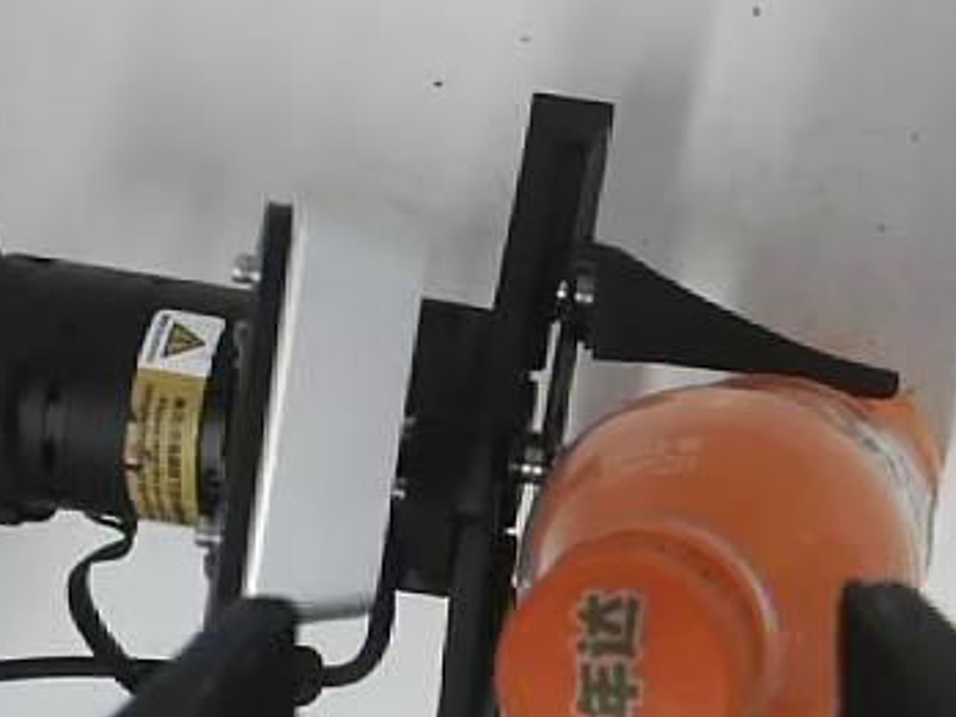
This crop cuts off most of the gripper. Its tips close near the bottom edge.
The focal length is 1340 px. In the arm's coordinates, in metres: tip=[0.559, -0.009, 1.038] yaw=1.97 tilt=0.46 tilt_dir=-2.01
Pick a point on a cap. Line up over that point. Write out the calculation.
Cap: at (622, 679)
Where the gripper would land: (641, 618)
Offset right in the image ≈ -0.002 m
Offset up in the image ≈ -0.007 m
Image right, in the arm's axes = (cos(yaw), sin(yaw)) = (cos(1.97), sin(1.97)) = (-0.389, 0.921)
Image up, in the arm's axes = (-sin(yaw), cos(yaw)) = (-0.921, -0.389)
Move = offset right * image right + offset up * image up = -0.002 * (-0.389, 0.921) + (-0.007) * (-0.921, -0.389) = (0.007, 0.001) m
Target = tip + move = (0.559, -0.009) + (0.007, 0.001) = (0.566, -0.008) m
Length of the move = sqrt(0.007^2 + 0.001^2) = 0.007 m
Lined up before the move (within 0.02 m)? 0.007 < 0.02, so yes
